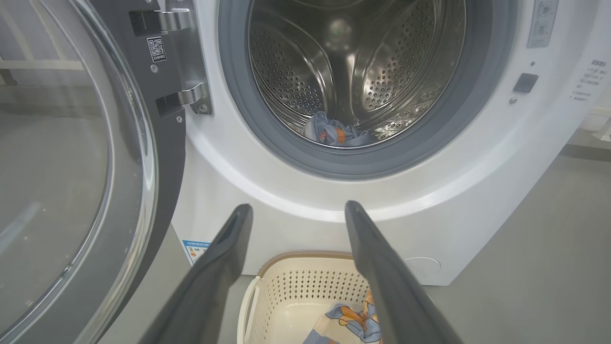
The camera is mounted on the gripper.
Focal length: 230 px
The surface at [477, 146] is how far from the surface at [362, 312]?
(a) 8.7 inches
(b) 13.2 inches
b
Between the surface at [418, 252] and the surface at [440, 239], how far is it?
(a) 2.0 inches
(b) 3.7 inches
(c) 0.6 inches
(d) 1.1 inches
a
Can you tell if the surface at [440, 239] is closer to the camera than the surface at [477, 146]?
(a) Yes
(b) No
b
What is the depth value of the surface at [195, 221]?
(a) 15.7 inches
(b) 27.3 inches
a
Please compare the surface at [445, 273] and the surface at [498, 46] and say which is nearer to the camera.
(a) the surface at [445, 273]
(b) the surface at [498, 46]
b
